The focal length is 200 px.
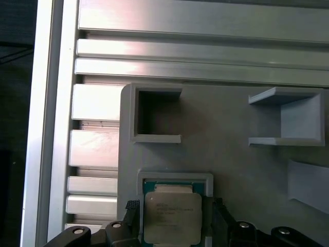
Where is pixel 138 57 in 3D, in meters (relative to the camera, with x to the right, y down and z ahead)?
(-0.022, -0.060, 0.180)

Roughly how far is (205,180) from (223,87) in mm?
77

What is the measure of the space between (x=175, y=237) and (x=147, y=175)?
50 mm

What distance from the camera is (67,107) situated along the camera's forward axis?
17.6cm

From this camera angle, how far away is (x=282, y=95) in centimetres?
13.7

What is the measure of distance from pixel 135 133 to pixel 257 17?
153mm

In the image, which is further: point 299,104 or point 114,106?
point 114,106

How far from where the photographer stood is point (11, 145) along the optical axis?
3.341 ft

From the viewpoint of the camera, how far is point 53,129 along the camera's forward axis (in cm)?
17.8

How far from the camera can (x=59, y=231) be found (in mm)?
171

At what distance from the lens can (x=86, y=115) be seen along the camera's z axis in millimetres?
176

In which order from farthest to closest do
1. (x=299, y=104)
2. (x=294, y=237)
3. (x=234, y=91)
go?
(x=234, y=91), (x=299, y=104), (x=294, y=237)

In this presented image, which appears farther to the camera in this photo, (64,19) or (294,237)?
(64,19)

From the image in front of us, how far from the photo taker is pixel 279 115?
6.72 inches

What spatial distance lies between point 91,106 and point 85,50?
0.050 meters

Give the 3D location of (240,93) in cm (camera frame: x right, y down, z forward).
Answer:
(6.5, -2.7, 17.1)

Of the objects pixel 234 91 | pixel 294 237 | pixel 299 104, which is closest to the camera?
pixel 294 237

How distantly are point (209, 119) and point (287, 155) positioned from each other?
0.237 ft

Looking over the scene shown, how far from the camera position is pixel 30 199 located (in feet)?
0.564

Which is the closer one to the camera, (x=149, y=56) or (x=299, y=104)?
(x=299, y=104)

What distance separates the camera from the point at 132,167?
0.547 ft

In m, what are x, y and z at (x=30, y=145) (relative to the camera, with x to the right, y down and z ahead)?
(-0.114, 0.017, 0.174)

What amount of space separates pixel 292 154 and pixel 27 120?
1.179 metres
